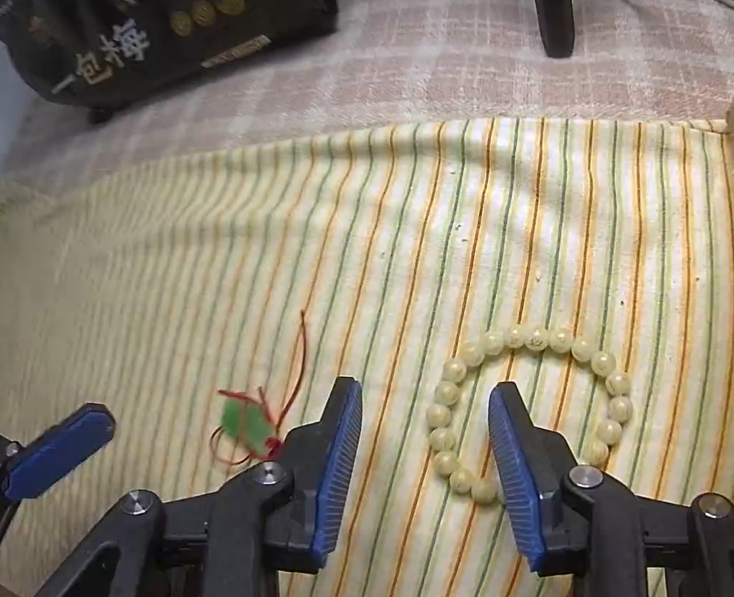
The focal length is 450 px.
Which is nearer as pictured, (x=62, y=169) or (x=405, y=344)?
(x=405, y=344)

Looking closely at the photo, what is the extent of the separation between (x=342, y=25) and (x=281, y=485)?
23.0 centimetres

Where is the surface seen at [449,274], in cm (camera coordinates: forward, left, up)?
(14.8, -2.8, 0.8)

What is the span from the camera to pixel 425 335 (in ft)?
0.48

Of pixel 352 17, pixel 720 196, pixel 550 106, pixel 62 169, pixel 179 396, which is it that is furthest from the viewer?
pixel 62 169

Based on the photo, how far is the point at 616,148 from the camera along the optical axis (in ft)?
0.45

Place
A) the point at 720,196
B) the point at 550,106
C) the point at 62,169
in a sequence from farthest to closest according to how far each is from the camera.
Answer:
the point at 62,169 → the point at 550,106 → the point at 720,196

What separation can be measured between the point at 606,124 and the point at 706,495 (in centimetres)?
13.1

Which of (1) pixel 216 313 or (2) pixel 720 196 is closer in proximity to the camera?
(2) pixel 720 196

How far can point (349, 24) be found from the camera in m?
0.21

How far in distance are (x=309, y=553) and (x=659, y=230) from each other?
0.14 meters

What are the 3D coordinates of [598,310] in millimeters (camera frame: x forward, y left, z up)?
(127, -72, -4)

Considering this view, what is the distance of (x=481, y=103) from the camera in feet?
0.54

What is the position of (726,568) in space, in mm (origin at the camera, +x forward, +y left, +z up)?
(44, -55, -45)

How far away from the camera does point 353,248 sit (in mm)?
165

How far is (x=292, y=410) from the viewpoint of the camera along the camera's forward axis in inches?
6.20

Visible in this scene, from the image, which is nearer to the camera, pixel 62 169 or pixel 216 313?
pixel 216 313

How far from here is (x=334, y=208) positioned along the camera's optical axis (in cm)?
17.2

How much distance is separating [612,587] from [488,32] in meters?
0.21

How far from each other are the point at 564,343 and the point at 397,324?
0.182 feet

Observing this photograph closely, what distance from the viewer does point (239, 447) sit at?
0.531 ft

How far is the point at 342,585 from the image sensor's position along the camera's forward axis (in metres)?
0.13

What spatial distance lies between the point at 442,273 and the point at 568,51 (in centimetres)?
11.9
